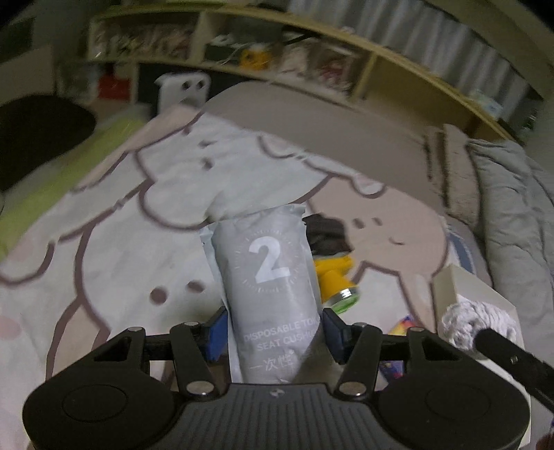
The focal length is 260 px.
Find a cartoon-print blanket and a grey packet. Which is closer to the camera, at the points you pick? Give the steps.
Cartoon-print blanket: pixel (114, 258), depth: about 25.8 cm
Grey packet: pixel (258, 255), depth: about 14.5 cm
Compare the depths: 14.5 < 25.8
Closer to the camera: grey packet
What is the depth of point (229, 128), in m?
0.493
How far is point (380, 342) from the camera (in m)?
0.087
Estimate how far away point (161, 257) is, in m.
0.285
